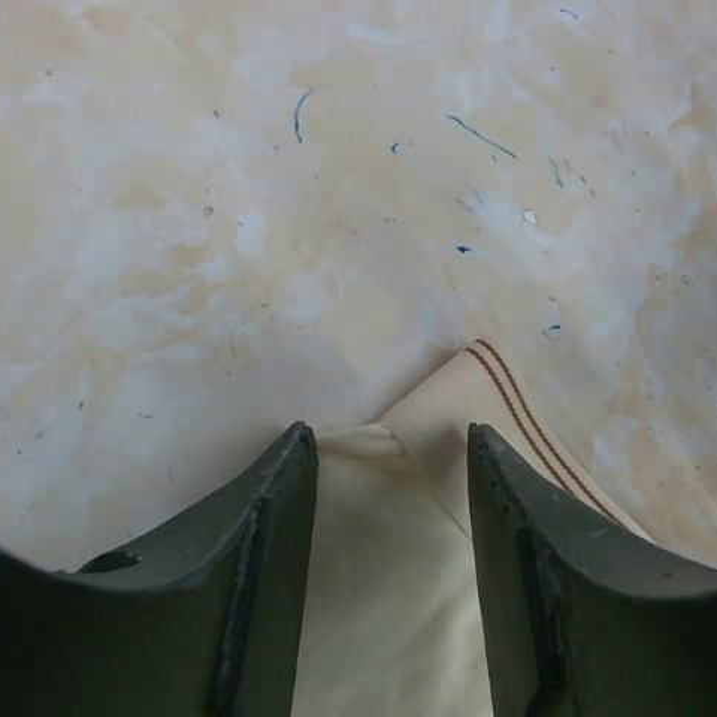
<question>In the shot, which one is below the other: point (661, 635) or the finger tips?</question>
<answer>point (661, 635)</answer>
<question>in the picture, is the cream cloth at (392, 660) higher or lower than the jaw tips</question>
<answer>lower</answer>
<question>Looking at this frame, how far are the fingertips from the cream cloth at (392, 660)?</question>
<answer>5 centimetres</answer>
